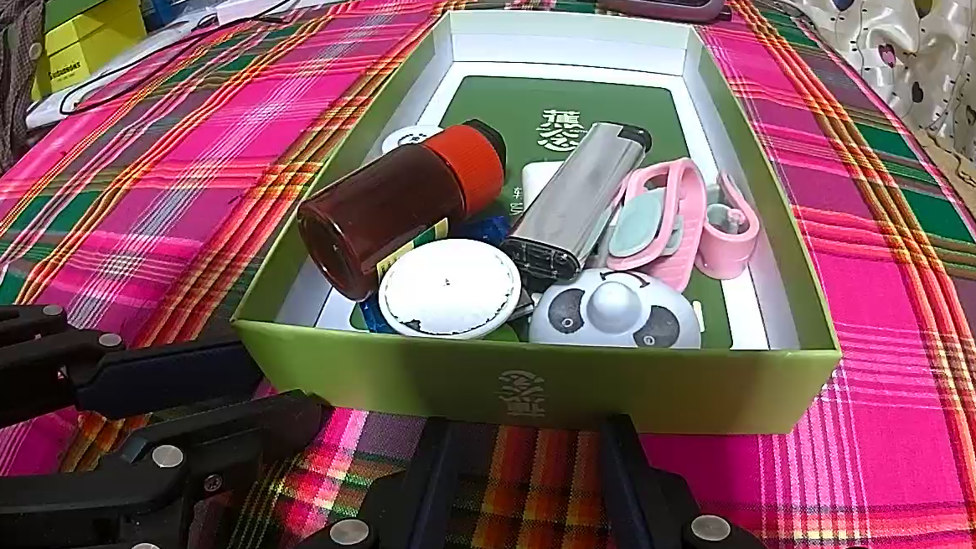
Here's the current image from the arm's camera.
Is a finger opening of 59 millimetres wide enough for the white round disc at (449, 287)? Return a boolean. True
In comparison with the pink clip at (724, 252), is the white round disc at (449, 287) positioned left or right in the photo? left
